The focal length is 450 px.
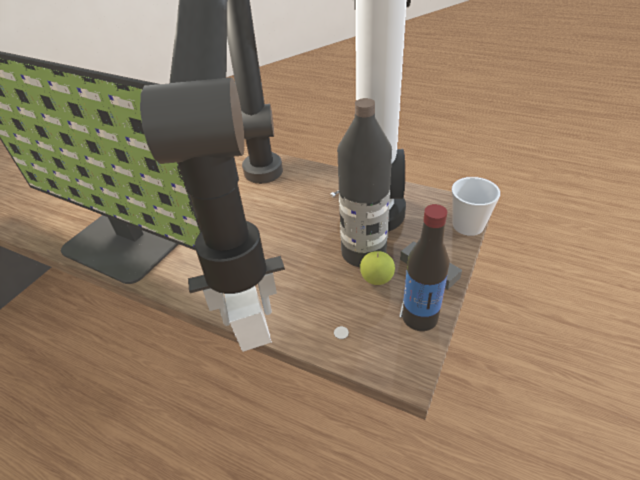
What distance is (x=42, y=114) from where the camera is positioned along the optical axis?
758 millimetres

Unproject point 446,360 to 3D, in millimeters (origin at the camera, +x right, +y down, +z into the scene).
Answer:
(395, 377, 1398)

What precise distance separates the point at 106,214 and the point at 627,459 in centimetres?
139.3

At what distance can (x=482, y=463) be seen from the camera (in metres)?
1.173

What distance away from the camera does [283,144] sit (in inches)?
94.32

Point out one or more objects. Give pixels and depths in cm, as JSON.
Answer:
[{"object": "monitor", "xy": [95, 163], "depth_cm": 77.7}, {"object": "block", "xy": [247, 319], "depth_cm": 57.5}, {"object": "bottle", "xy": [364, 185], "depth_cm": 71.4}, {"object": "cup", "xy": [470, 213], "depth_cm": 84.3}]

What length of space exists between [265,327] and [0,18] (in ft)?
8.403

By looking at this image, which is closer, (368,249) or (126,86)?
(126,86)

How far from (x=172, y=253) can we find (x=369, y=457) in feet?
2.505

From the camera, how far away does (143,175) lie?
726mm

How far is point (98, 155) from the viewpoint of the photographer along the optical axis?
755 millimetres

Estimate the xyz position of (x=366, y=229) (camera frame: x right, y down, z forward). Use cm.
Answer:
(8.1, -1.8, 77.9)

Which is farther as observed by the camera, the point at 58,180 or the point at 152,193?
the point at 58,180

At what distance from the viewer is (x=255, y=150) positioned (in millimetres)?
1020

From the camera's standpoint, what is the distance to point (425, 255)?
2.069 ft

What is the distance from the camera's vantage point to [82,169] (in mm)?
813

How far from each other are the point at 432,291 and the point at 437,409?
0.763 m

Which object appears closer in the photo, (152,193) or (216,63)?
(216,63)
